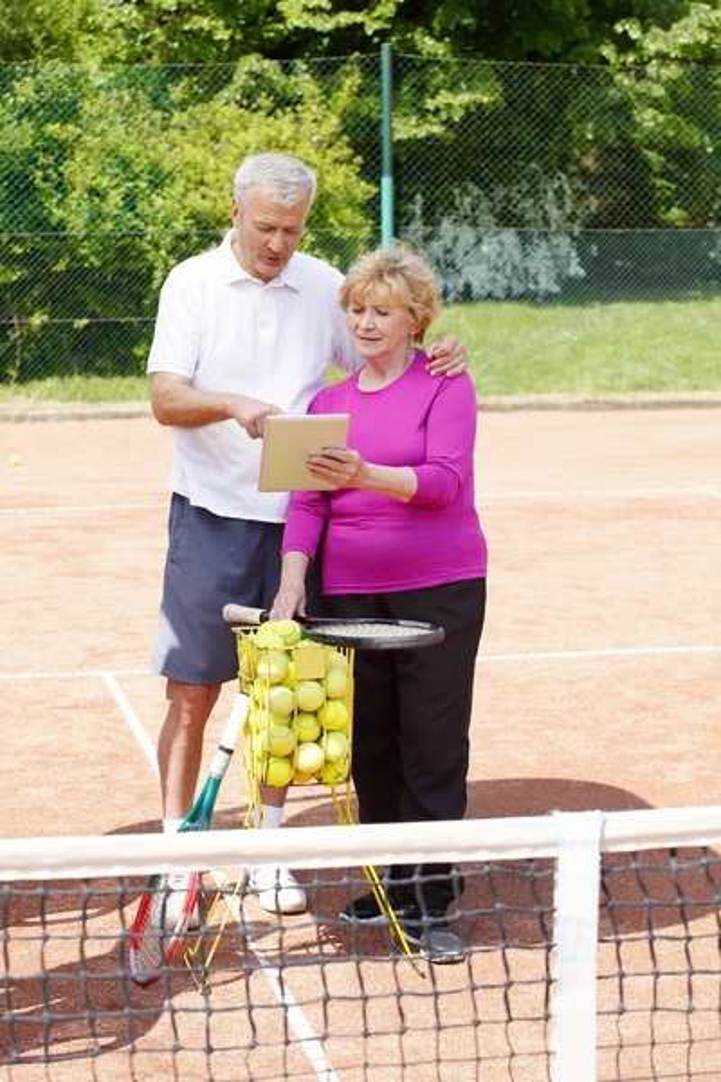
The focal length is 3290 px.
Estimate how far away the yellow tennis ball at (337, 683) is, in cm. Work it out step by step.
Endpoints: (336, 667), (336, 699)
Physical size ≈ 7.8 cm
Size in pixels = 699 - 667 = 32 px
Depth = focal length * physical size / size in pixels = 3290 * 7.8 / 32 = 801.9 cm
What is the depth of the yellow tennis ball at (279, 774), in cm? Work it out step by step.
Endpoints: (279, 757), (279, 788)
Physical size ≈ 7.2 cm
Size in pixels = 788 - 757 = 31 px
Depth = focal length * physical size / size in pixels = 3290 * 7.2 / 31 = 764.1 cm
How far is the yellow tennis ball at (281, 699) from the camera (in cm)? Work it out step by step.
Endpoints: (282, 685), (282, 716)
Physical size ≈ 7.2 cm
Size in pixels = 716 - 685 = 31 px
Depth = focal length * physical size / size in pixels = 3290 * 7.2 / 31 = 764.1 cm
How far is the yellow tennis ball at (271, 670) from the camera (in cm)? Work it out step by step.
Endpoints: (272, 650), (272, 685)
Physical size ≈ 8.2 cm
Size in pixels = 685 - 650 = 35 px
Depth = focal length * physical size / size in pixels = 3290 * 8.2 / 35 = 770.8 cm
